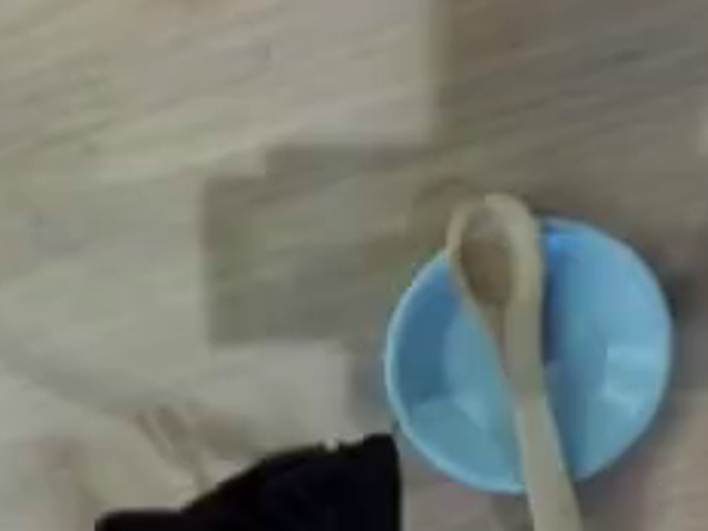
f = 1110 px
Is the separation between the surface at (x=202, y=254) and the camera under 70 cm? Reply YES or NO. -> YES
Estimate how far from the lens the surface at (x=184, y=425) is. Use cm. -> 31.4 cm
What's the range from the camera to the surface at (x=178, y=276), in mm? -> 301 mm
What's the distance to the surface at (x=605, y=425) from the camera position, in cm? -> 30.9 cm
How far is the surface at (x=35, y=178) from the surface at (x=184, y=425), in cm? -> 7.8 cm
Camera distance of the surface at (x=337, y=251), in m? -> 0.301 m
